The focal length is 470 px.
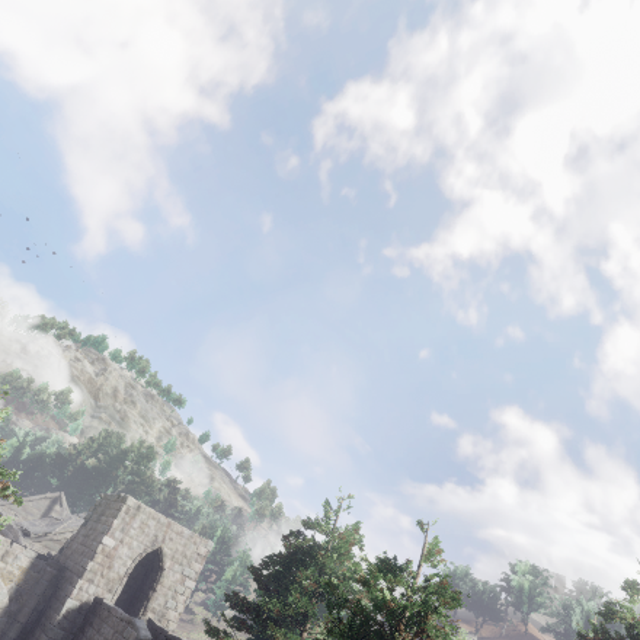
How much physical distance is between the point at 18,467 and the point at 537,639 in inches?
3452

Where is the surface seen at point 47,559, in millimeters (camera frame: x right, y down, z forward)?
(-15322, 13444, 24775)

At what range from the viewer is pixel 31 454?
5888 cm

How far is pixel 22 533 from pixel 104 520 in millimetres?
11740

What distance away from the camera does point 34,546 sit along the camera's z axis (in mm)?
29414

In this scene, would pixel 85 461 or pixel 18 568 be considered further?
pixel 85 461

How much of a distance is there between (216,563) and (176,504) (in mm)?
11790

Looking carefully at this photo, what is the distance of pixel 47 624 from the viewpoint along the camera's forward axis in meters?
20.9

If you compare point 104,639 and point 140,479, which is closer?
point 104,639

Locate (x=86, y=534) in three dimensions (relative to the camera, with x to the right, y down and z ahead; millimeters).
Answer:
(-12934, 11879, 24551)

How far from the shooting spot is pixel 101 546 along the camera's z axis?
73.7ft

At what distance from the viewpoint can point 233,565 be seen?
58934 mm

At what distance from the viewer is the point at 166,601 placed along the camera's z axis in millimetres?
24023

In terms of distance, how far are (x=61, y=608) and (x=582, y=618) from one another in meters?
74.7

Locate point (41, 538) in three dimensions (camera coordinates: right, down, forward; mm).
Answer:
(-18833, 14818, 29811)

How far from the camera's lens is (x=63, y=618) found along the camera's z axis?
20.7 meters

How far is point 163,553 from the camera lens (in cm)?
2445

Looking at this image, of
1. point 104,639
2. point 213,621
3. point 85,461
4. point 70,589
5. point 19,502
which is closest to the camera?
point 19,502

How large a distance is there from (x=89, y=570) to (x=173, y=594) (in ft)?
16.0

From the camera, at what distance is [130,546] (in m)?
23.4

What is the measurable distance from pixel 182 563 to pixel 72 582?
557 cm

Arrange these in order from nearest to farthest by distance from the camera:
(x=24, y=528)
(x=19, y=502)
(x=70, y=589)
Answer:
1. (x=19, y=502)
2. (x=70, y=589)
3. (x=24, y=528)

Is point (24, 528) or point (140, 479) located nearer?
point (24, 528)
